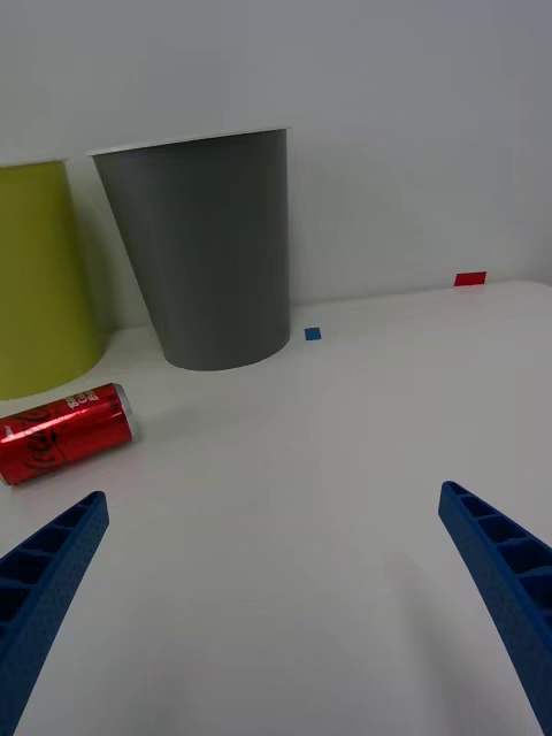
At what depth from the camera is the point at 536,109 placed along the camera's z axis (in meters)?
0.55

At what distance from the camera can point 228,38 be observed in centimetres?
49.8

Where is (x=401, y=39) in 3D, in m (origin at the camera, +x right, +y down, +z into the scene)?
(0.145, -0.375, 0.508)

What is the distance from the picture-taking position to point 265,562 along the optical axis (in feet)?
0.87

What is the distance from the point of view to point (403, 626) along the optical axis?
22.1 cm

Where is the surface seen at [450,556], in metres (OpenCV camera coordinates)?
(0.100, 0.106, 0.254)

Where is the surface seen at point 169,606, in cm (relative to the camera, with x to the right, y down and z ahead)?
(-5.8, 13.1, 24.6)

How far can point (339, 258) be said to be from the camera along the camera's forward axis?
2.049 feet

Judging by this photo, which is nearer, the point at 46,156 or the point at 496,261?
the point at 46,156

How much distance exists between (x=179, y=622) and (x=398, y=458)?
0.18 metres

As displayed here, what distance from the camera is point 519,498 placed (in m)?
0.28

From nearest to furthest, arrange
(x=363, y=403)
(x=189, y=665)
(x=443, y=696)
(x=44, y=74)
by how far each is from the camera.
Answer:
1. (x=443, y=696)
2. (x=189, y=665)
3. (x=363, y=403)
4. (x=44, y=74)

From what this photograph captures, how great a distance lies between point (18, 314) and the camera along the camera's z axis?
1.486 ft

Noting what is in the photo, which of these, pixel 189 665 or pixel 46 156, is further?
pixel 46 156

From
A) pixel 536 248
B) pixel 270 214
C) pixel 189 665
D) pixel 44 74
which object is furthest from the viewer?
pixel 536 248

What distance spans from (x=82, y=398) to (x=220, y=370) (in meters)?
0.16

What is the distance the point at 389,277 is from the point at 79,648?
56.2 centimetres

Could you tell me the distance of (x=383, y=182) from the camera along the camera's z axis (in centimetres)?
58.0

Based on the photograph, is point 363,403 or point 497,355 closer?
point 363,403

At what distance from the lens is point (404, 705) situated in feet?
0.63

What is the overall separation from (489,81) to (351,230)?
0.759ft

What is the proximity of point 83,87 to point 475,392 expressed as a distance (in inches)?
21.05

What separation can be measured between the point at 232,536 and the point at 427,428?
178 millimetres
